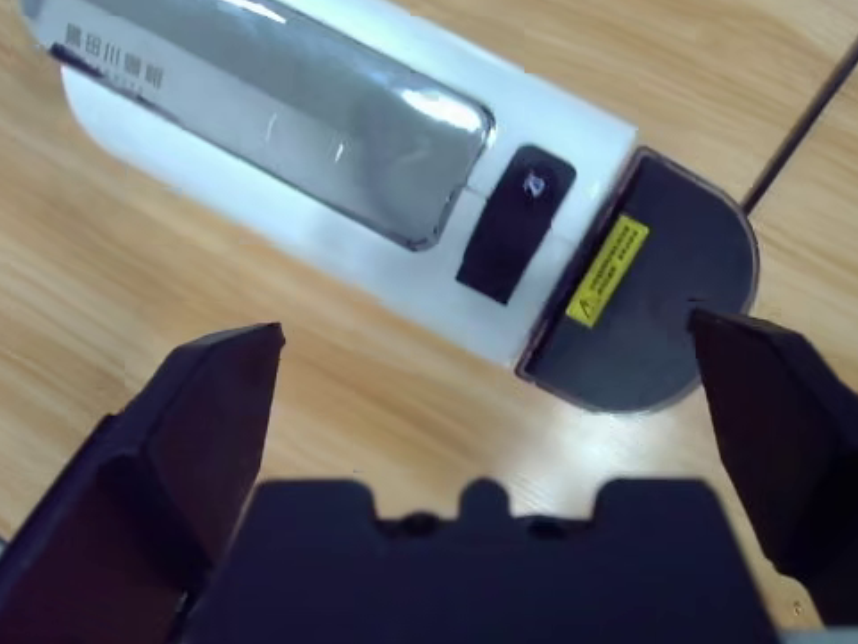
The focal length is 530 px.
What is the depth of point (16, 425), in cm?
44.8
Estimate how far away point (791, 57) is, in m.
0.346
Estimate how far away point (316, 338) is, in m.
0.408
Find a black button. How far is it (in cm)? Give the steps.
Location: (512, 231)
Endpoints: (480, 291), (549, 154)
Span in the image = sqrt((549 - 480)^2 + (291 - 154)^2) = 153 px
Physical span: about 4.7 cm
Depth = focal length * physical span / span in the image = 530 * 4.7 / 153 = 16.3 cm
